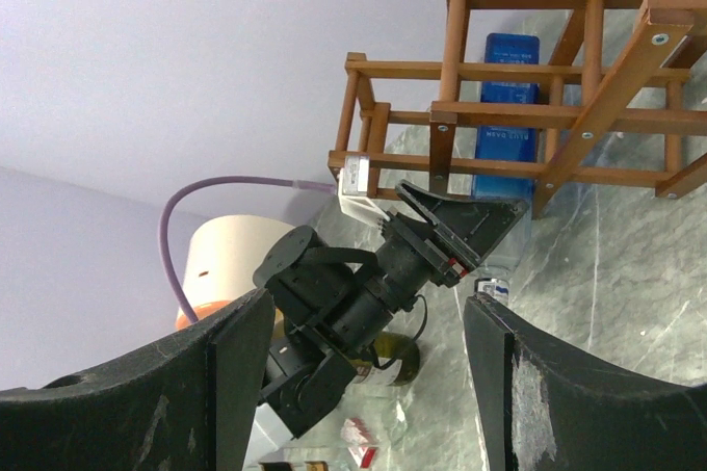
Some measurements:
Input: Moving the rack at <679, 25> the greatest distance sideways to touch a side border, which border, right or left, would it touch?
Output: left
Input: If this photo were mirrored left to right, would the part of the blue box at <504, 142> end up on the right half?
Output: no
